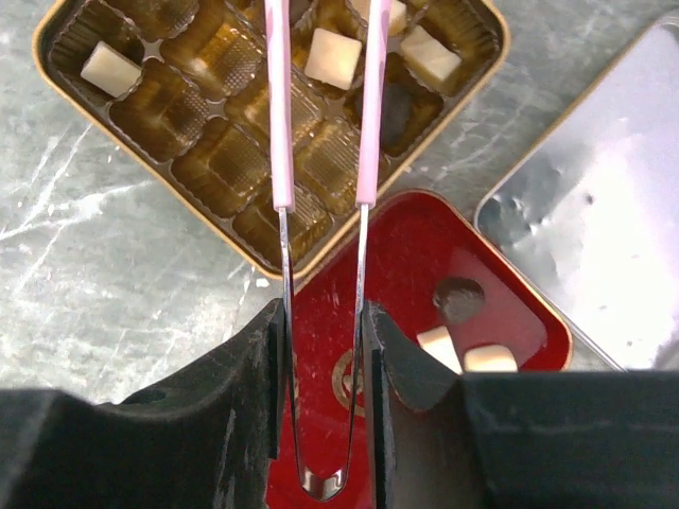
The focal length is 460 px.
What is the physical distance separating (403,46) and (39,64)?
0.18m

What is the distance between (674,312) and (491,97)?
0.20 m

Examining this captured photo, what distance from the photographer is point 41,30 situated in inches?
8.85

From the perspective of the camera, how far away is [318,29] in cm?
25.2

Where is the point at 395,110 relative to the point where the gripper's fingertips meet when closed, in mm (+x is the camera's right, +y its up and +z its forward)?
(36, 100, 113)

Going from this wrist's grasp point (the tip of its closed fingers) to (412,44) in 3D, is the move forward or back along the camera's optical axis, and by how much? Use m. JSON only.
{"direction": "forward", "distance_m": 0.088}

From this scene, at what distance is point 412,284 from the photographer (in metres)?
0.31

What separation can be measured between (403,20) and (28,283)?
0.954 feet

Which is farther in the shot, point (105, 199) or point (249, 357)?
point (105, 199)

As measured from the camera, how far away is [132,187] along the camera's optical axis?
0.30 m

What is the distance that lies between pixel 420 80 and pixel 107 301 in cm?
24.6

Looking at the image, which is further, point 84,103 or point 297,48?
point 297,48

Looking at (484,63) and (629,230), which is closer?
(484,63)

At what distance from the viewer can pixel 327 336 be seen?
317mm

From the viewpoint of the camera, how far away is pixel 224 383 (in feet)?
0.26

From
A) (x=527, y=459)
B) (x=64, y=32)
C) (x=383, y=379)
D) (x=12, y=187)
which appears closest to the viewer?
(x=527, y=459)

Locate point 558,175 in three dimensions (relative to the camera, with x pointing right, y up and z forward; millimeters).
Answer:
(143, 52, 297)

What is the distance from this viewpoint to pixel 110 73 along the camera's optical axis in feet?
0.83

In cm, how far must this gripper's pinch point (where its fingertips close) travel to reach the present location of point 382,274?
16.3

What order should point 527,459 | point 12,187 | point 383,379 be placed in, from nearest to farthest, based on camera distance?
point 527,459
point 383,379
point 12,187

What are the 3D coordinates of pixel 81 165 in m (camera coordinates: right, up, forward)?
(-0.166, 0.057, 0.295)

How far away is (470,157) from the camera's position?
0.30 m

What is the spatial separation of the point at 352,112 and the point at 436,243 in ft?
0.33

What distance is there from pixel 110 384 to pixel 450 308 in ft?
0.79

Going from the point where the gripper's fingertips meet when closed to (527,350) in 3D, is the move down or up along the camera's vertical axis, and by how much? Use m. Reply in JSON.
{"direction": "down", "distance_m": 0.049}

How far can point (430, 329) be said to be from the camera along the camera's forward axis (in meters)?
0.32

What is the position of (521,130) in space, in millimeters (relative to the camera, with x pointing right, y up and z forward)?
(117, 80, 294)
